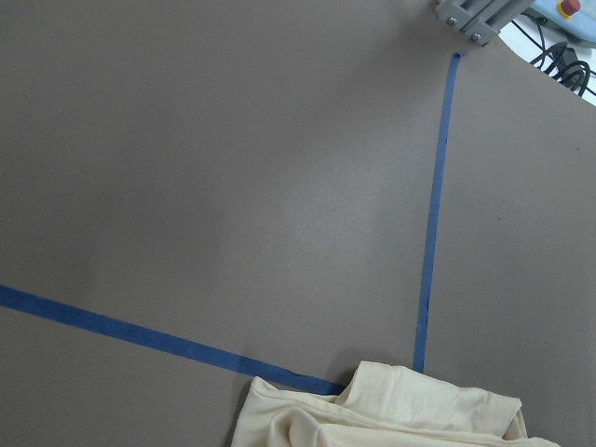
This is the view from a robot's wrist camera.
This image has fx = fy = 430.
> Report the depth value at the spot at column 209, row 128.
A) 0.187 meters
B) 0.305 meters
B
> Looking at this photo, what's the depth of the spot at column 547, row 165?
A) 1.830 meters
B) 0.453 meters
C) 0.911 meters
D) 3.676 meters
B
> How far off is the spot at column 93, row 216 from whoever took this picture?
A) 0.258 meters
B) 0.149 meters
A
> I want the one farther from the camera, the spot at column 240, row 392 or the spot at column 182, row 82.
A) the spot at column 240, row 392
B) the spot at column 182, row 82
B
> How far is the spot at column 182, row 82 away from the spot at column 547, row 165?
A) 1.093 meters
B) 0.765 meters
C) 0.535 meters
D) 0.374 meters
D
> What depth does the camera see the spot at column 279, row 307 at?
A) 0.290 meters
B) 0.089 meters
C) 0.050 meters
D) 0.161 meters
A
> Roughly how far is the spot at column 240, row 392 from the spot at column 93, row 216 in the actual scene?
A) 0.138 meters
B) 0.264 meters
A
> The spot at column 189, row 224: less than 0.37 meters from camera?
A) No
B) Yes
B
